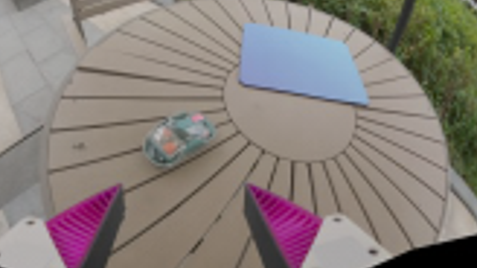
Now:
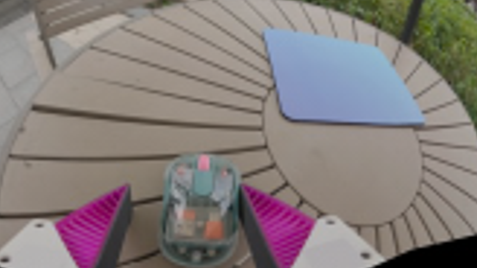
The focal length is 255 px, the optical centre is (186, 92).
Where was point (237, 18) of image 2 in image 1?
[227, 14]
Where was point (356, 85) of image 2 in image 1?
[307, 68]
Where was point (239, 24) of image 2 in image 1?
[228, 19]
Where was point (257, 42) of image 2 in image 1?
[237, 33]
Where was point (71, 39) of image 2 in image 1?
[100, 22]
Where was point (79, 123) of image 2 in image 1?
[110, 78]
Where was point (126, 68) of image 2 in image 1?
[142, 46]
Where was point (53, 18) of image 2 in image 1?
[85, 4]
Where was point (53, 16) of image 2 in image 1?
[85, 2]
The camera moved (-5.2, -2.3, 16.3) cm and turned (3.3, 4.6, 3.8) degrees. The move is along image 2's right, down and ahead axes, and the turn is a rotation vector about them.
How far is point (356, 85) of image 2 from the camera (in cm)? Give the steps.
Match in image 1: (307, 68)
Lens distortion: too large to triangulate
Depth ≈ 31.1 cm
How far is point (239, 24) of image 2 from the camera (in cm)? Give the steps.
Match in image 1: (228, 19)
Lens distortion: small
Without the rotation = (228, 19) rotated by (-3.3, -4.6, -3.8) degrees = (202, 33)
Parallax in x = 202 - 239 = -37 px
Pixels from centre = 202 - 186 = 16 px
Depth = (focal length · move right - pixels from centre · move ahead) / parallax = (255 · (-5.2) - 16 · 16.3) / (-37) = (-1326 - 260.8) / (-37) = -1586.8 / (-37) = 42.9 cm
